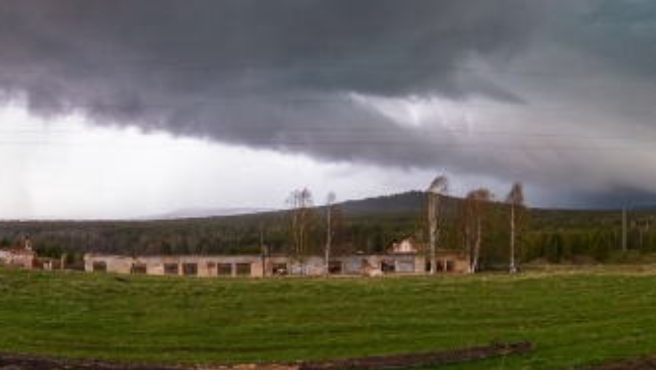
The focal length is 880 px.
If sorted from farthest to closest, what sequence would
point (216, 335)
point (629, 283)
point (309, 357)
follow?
1. point (629, 283)
2. point (216, 335)
3. point (309, 357)

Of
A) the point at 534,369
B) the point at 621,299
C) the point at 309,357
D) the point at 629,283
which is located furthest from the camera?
the point at 629,283

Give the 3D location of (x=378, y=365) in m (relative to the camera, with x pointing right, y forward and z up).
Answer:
(1.38, 24.54, -4.85)

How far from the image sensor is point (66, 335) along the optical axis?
31.9m

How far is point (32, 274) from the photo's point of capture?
174 feet

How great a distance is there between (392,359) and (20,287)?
27.7 m

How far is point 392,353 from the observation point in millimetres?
27172

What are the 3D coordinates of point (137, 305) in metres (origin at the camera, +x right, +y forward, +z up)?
(-8.69, 41.19, -5.44)

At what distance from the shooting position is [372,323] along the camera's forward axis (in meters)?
34.5

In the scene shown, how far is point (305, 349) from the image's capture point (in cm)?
2904

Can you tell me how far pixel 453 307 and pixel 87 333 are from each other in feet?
51.1

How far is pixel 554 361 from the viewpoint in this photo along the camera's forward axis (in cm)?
2413

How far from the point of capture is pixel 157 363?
25.7 meters

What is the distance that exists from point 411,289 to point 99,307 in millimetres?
16753

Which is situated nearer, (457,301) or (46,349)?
(46,349)

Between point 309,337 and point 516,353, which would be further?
point 309,337

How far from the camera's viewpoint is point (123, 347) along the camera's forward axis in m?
29.5

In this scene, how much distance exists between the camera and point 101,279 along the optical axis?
52.3 metres

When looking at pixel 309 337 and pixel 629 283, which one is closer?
pixel 309 337

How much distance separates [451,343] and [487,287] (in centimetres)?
2108

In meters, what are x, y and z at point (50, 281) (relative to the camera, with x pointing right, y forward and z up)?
(-15.17, 49.34, -5.23)

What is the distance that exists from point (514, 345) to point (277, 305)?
1780 centimetres

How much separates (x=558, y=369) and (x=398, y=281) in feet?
106
